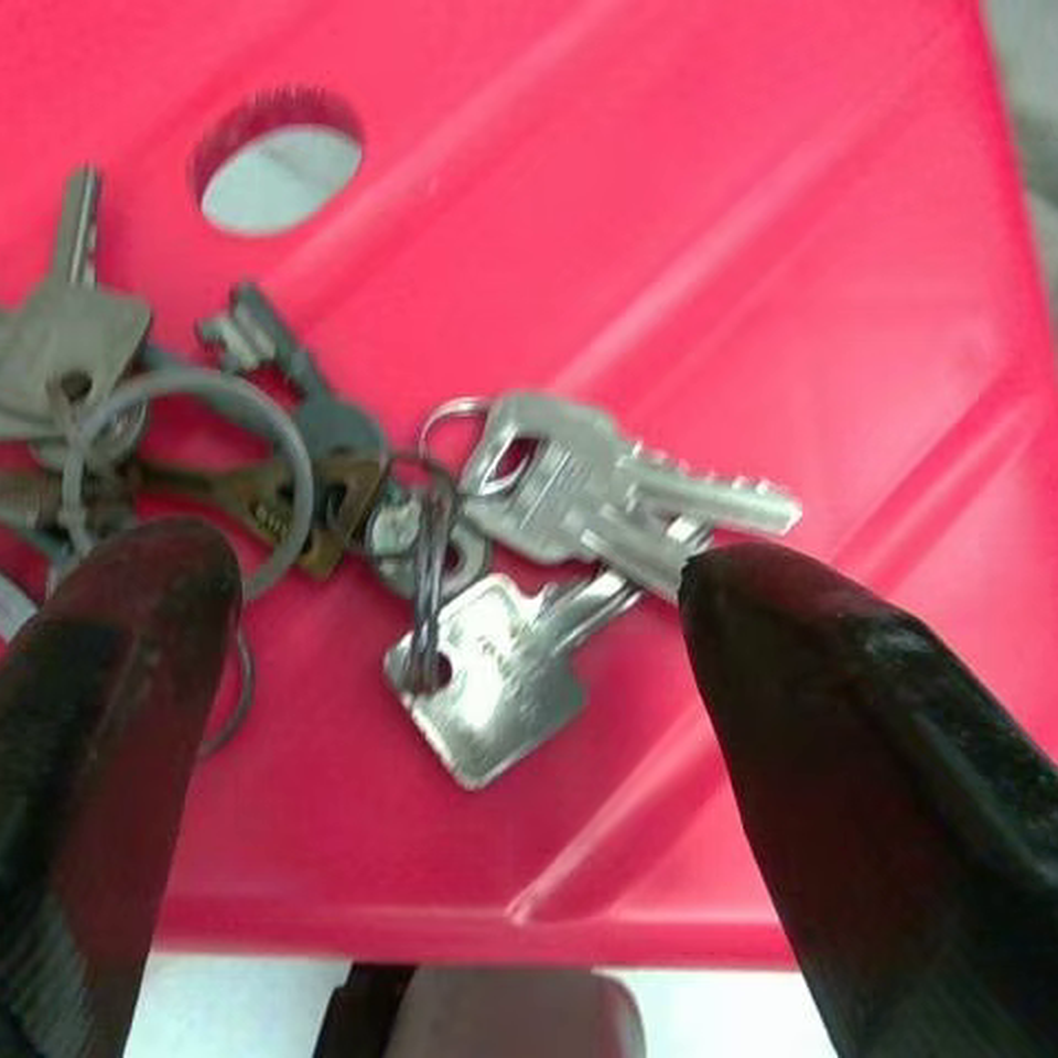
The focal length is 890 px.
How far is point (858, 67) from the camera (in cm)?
14.4
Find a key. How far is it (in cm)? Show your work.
Location: (514, 693)
Endpoints: (422, 728), (623, 577)
Apparent span = sqrt((623 - 422)^2 + (728 - 577)^2) = 251 px
Physical span: about 3.4 cm
Distance from the camera = focal length * physical span / apparent span = 890 * 3.4 / 251 = 12.1 cm
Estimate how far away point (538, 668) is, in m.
0.117
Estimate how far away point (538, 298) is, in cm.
13.8
